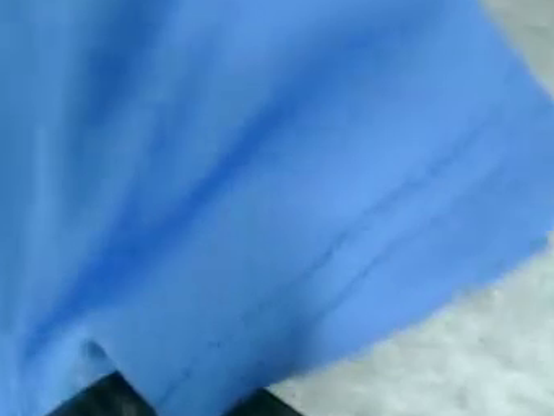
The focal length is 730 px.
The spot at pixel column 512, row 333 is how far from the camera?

16.1 cm

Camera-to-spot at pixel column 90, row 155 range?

13.7 cm

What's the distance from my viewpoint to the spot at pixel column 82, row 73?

13.4 cm

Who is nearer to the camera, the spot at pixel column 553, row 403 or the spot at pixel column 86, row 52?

the spot at pixel column 86, row 52

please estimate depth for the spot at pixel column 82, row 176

13.8 cm

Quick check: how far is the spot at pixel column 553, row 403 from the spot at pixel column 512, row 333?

2.0 cm

